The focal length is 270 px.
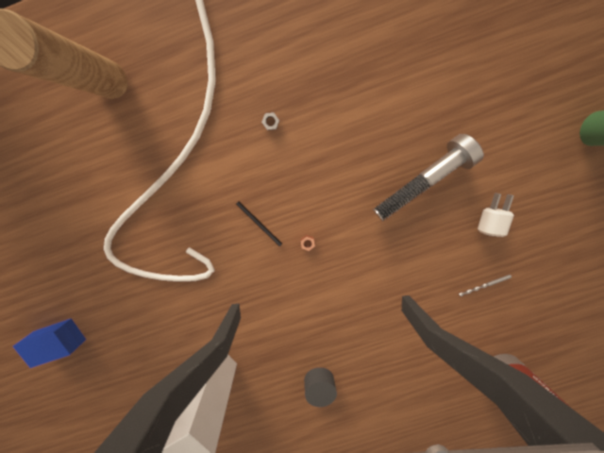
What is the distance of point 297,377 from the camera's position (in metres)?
0.314

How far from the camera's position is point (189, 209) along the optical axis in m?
0.253

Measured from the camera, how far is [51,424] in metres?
0.317

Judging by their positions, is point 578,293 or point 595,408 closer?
point 578,293

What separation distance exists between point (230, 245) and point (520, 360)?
36.8 cm

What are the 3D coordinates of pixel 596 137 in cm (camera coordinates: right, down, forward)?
(26.1, -7.9, 23.7)

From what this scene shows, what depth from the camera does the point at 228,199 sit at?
25.2 cm

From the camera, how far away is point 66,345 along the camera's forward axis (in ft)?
0.871

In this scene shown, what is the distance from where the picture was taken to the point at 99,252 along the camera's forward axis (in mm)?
261

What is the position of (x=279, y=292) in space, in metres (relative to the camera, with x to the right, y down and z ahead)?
(-0.023, 0.069, 0.282)

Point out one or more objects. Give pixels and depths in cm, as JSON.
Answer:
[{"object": "box", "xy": [203, 415], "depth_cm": 22.5}, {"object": "charger", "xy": [496, 218], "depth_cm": 25.0}, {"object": "nut", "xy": [307, 246], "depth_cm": 26.5}, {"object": "bolt", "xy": [458, 156], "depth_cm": 22.9}, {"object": "cap", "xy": [320, 387], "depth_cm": 29.4}]

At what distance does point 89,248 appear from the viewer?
259 mm

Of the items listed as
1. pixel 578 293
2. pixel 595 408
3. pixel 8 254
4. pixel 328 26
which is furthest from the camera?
pixel 595 408

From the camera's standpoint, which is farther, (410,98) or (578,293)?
(578,293)

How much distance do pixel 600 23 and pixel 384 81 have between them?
0.611 ft

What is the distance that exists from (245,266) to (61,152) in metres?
0.190

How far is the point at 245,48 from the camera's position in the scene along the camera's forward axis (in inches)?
8.60

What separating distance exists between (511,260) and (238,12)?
0.349m
